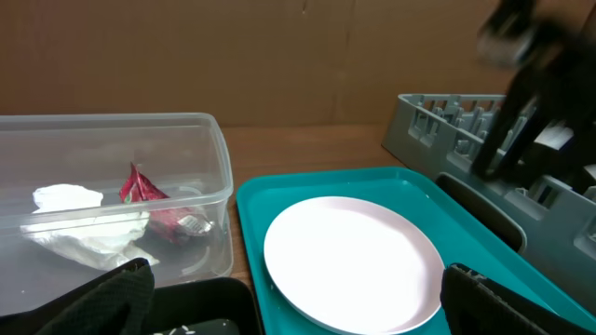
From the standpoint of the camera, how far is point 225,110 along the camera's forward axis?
592 millimetres

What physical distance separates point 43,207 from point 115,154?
0.095 m

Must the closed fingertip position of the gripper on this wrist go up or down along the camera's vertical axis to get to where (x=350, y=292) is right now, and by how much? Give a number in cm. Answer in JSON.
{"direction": "down", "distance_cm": 8.4}

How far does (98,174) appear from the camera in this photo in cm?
37.0

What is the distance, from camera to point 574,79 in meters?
0.182

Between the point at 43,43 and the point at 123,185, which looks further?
the point at 43,43

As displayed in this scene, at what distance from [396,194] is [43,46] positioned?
0.582 meters

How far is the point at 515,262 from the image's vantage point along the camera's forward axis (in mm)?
344

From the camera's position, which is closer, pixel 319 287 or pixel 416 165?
pixel 319 287

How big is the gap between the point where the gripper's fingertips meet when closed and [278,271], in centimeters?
20.7

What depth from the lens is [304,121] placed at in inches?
25.90

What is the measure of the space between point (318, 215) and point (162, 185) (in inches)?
8.25

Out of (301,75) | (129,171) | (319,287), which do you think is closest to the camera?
(319,287)

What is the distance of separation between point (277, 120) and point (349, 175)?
0.772 ft

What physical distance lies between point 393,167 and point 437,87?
34.8 cm

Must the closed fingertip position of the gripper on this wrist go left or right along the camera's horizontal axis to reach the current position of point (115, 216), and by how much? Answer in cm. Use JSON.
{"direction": "left", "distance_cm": 13.2}

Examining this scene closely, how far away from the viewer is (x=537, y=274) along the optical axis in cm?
32.5

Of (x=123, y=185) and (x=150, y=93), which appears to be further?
(x=150, y=93)

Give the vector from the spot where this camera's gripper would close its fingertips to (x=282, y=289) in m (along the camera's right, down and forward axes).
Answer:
(-0.013, 0.072, 0.168)

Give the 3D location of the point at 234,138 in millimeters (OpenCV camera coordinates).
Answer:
(-122, -58, 570)

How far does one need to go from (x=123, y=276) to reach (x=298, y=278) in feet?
0.766

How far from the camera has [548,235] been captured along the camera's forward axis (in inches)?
13.34

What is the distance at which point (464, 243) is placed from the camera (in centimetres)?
37.6

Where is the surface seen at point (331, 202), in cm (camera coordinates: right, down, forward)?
(4.1, 4.3, 38.5)

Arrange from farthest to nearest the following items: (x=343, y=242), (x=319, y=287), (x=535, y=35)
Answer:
1. (x=343, y=242)
2. (x=319, y=287)
3. (x=535, y=35)

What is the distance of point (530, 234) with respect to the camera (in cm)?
35.6

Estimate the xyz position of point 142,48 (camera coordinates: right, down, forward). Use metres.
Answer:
(-0.260, -0.199, 0.497)
